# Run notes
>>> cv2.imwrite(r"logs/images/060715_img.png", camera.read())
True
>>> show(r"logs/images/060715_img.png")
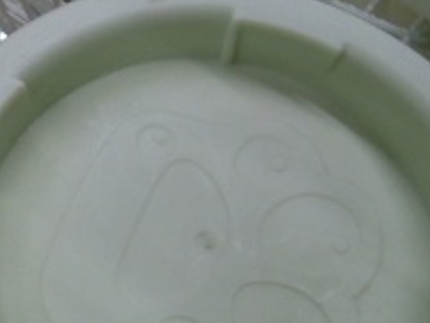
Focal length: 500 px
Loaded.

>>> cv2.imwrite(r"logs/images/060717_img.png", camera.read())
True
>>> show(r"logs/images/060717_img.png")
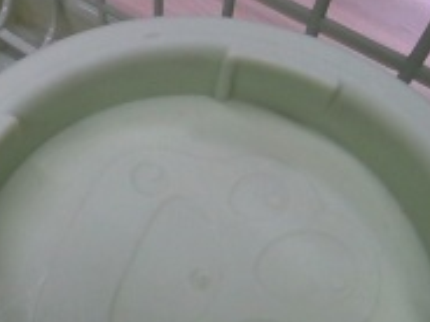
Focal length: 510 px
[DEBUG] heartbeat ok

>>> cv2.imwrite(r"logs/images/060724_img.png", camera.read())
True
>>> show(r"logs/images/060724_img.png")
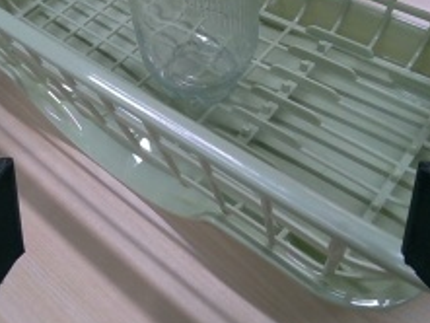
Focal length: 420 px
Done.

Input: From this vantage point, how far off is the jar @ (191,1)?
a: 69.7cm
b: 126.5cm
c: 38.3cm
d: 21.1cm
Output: d
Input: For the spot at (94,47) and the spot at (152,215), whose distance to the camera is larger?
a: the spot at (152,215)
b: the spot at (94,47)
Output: b
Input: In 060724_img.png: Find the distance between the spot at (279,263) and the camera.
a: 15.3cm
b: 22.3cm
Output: b
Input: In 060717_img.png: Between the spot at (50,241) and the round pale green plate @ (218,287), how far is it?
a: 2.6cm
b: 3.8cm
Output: a
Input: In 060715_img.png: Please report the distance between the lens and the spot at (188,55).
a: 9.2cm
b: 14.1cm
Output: a
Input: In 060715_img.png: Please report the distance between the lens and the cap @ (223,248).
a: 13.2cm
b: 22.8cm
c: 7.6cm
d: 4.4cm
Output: c
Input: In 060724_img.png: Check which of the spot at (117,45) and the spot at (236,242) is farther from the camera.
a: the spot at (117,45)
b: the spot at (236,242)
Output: a
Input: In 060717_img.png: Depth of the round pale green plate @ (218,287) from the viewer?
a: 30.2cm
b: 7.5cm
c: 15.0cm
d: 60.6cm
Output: b
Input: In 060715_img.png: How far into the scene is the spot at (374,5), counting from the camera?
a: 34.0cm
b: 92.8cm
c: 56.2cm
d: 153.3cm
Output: a
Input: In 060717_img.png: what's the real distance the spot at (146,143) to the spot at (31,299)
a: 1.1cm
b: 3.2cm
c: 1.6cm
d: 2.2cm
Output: b
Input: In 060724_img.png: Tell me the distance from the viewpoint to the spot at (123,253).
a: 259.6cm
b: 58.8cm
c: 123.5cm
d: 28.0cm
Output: d
